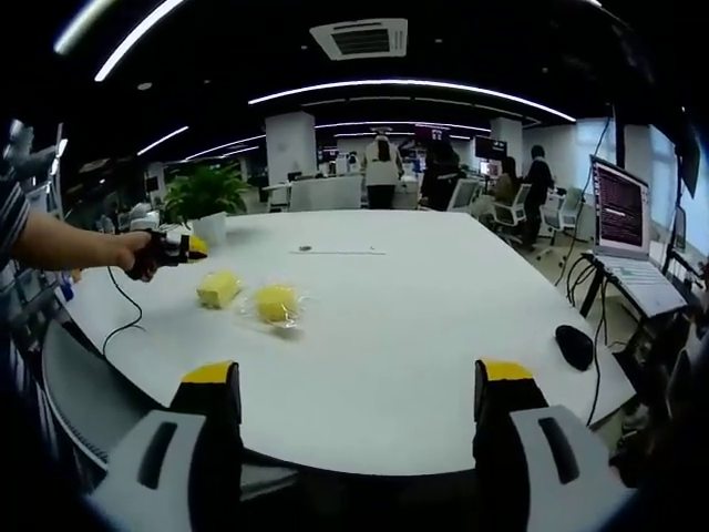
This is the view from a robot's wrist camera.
Please tell me whether the spot at pixel (340, 290) or the spot at pixel (442, 421) is farther from the camera.
A. the spot at pixel (340, 290)
B. the spot at pixel (442, 421)
-> A. the spot at pixel (340, 290)
Please tell me whether the spot at pixel (365, 225) or the spot at pixel (338, 277) is farther from the camera.
A. the spot at pixel (338, 277)
B. the spot at pixel (365, 225)
-> B. the spot at pixel (365, 225)
Please tell me whether the spot at pixel (480, 258) or the spot at pixel (476, 222) is farther from the camera.
A. the spot at pixel (476, 222)
B. the spot at pixel (480, 258)
-> A. the spot at pixel (476, 222)
What's the range from the camera to the spot at pixel (268, 92)?
A. 1.090 m
B. 5.583 m
C. 3.239 m
D. 1.879 m
-> C. 3.239 m
Based on this photo, what's the distance between the spot at pixel (442, 421) and the spot at pixel (338, 277)?
A. 0.382 m
B. 0.560 m
C. 0.178 m
D. 0.261 m
-> A. 0.382 m
